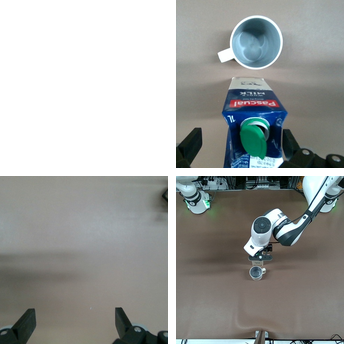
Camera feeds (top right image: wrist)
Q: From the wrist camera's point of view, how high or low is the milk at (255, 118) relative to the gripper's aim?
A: Up 1.2 in
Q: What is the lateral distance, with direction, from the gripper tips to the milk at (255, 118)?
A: Right 0.6 in
